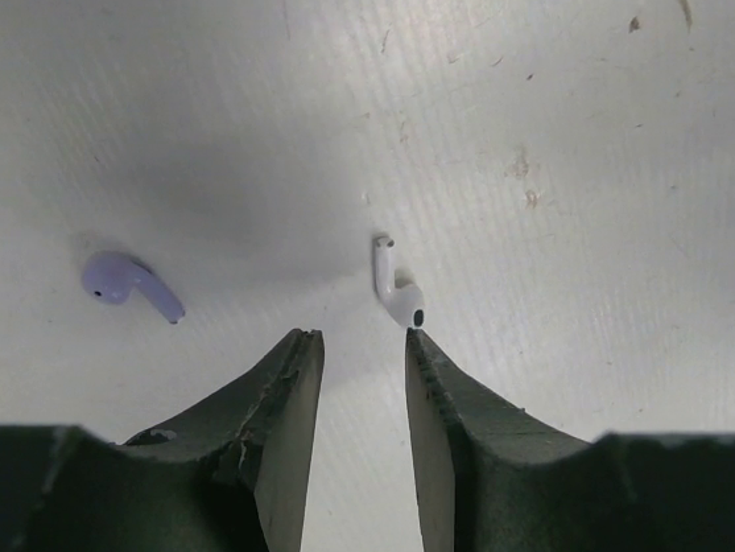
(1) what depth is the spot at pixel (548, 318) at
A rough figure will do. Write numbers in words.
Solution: Two hundred two millimetres.
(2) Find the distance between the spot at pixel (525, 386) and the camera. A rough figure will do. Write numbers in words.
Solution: Two hundred fifteen millimetres.
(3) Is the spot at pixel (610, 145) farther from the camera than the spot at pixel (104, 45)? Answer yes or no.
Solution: Yes.
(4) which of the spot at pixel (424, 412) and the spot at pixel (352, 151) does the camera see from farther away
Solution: The spot at pixel (352, 151).
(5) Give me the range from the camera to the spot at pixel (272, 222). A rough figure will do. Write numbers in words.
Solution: One hundred sixty-five millimetres.
